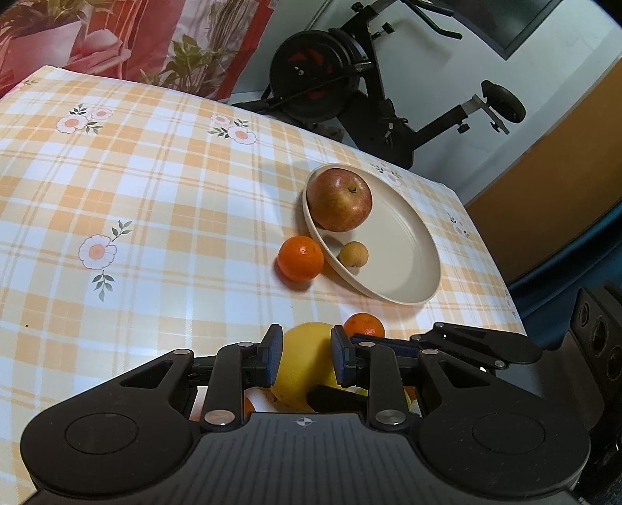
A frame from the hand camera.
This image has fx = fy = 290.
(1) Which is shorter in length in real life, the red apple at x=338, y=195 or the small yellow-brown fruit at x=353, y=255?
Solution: the small yellow-brown fruit
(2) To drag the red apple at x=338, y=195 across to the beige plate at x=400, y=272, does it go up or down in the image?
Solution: down
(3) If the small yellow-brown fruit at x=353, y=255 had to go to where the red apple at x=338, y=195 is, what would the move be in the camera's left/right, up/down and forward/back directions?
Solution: left by 16 mm, up by 54 mm and back by 17 mm
